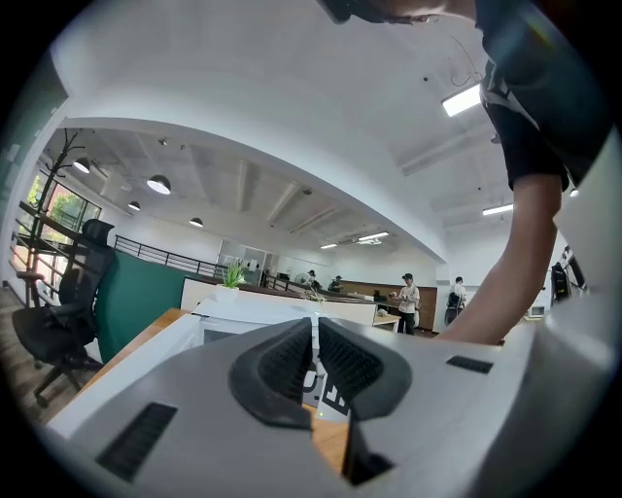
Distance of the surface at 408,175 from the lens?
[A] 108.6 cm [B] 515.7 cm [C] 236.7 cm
C
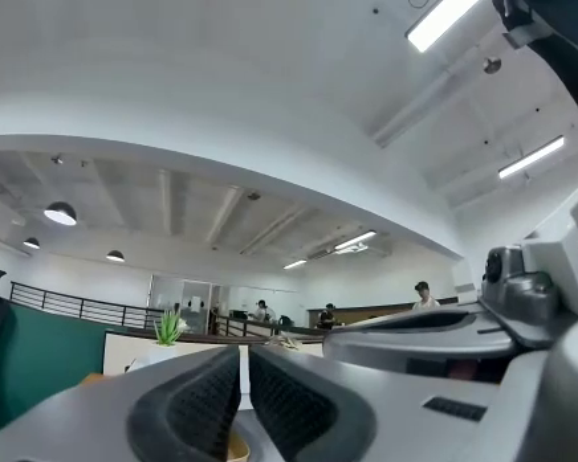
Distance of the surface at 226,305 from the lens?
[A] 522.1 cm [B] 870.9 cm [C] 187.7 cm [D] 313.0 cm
A
